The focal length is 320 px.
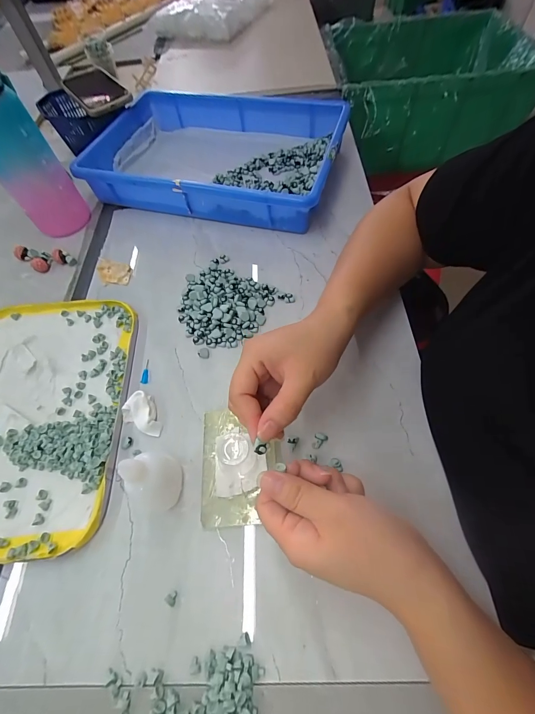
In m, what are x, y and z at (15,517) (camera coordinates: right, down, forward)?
(-0.231, 0.147, 0.290)

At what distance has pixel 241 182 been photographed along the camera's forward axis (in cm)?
50.4

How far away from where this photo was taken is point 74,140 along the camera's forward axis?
21.93 inches

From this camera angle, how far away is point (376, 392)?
12.75 inches

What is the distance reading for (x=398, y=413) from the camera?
0.311 metres

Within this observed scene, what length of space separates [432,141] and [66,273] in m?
0.962

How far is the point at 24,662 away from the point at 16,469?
152mm

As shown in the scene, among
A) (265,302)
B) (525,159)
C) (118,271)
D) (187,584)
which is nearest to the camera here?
(525,159)

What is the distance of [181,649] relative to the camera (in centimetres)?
24.0

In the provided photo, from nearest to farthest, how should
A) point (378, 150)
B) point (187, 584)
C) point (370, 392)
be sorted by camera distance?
point (187, 584)
point (370, 392)
point (378, 150)

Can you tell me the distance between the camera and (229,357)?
0.360 m

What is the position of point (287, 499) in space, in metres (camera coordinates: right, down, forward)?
(0.013, 0.094, 0.209)

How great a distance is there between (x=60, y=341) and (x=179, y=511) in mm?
249

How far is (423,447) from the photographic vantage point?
0.294m

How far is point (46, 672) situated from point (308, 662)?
0.648 ft

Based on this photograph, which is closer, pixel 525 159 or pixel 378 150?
pixel 525 159

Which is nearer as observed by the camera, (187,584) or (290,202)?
(187,584)

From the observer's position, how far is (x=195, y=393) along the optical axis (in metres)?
0.337

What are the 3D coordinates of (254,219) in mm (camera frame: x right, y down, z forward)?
(-18, -193, 445)

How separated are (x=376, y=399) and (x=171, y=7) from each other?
111.8 cm

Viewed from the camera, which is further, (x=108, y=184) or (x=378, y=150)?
(x=378, y=150)

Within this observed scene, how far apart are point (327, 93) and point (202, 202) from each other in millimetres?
431

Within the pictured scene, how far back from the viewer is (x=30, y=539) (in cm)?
27.8
